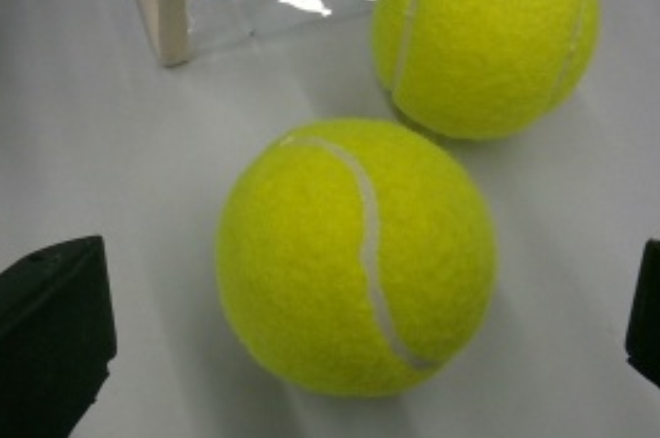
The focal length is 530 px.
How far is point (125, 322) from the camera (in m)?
0.15
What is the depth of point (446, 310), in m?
0.10
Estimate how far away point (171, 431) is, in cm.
14.2
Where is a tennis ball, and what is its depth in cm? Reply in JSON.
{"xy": [356, 239], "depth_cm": 9.9}
